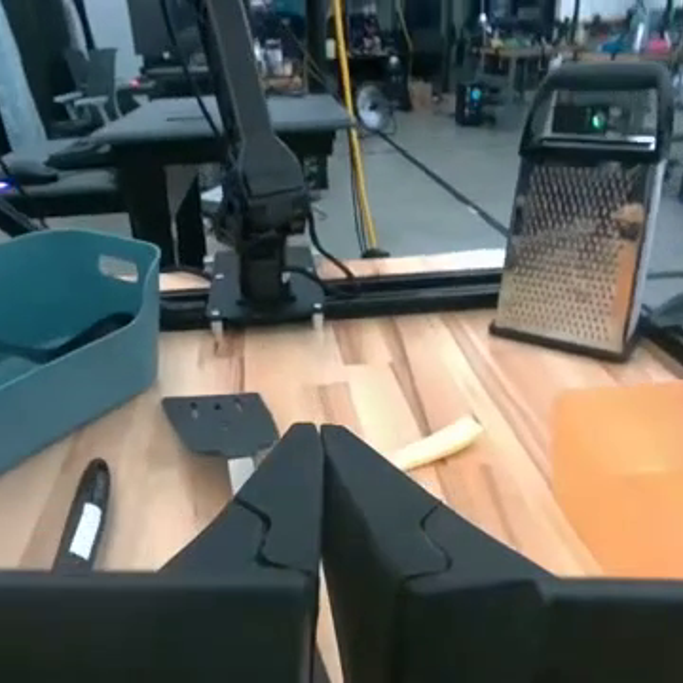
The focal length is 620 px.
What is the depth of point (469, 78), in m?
5.908
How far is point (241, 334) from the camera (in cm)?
65.0
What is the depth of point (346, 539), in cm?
8.1
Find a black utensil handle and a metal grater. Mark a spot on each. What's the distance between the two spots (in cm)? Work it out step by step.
Black utensil handle: pixel (90, 505), depth ≈ 38.6 cm
Metal grater: pixel (590, 173), depth ≈ 51.6 cm
Gap in the image plane ≈ 45.7 cm
Depth gap = 51.6 - 38.6 = 13.0 cm
Distance = √(gap in the image plane² + depth gap²) = √(45.7² + 13.0²) = 47.5 cm
